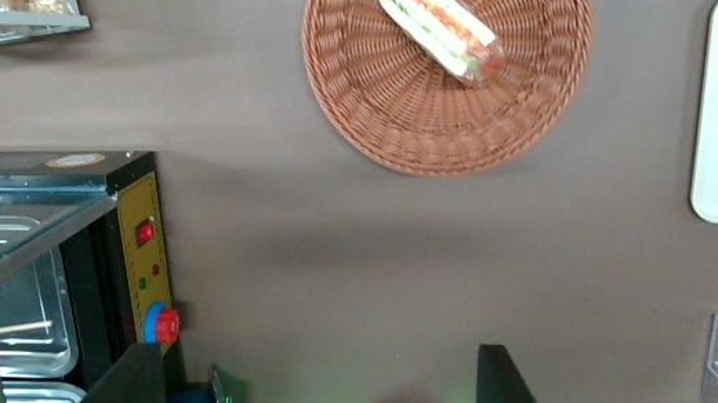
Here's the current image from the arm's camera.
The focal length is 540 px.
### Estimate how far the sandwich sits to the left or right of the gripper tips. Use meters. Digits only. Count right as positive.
+0.085

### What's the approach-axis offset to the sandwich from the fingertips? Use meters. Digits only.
0.367

